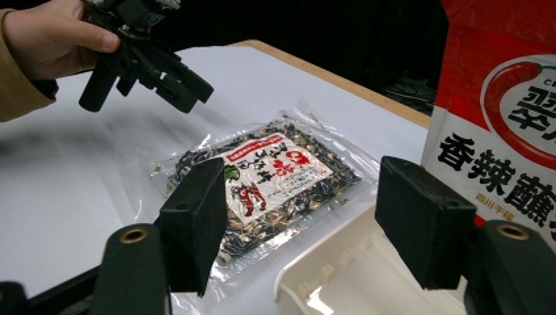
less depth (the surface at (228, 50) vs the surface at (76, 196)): The surface at (76, 196).
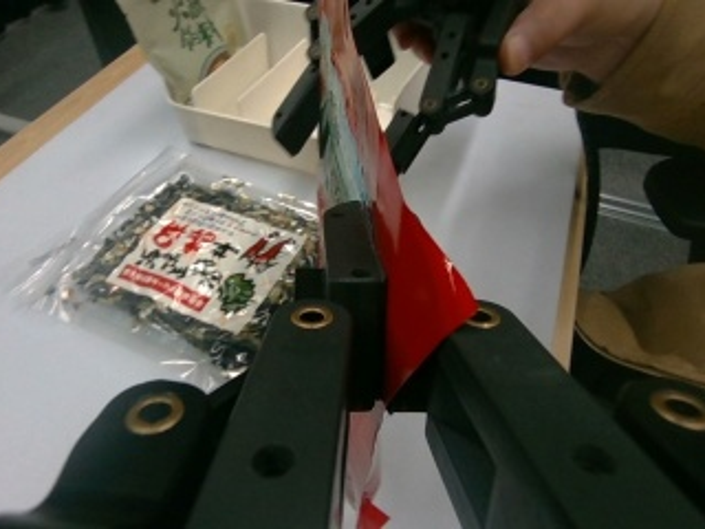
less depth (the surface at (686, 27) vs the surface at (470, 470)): The surface at (470, 470).
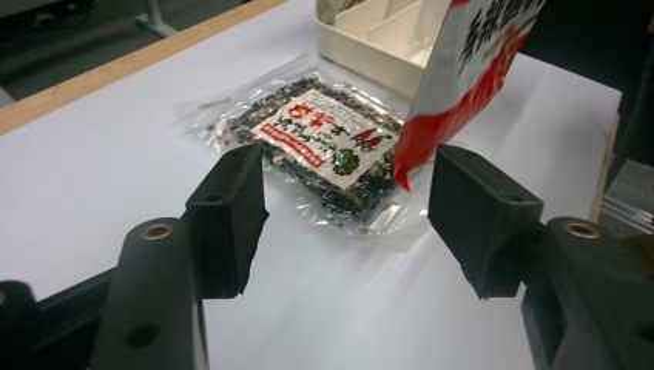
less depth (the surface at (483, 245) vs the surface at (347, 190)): The surface at (483, 245).
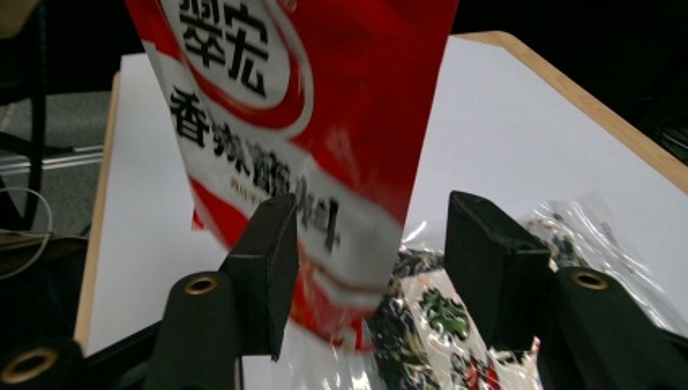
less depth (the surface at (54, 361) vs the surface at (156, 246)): The surface at (54, 361).
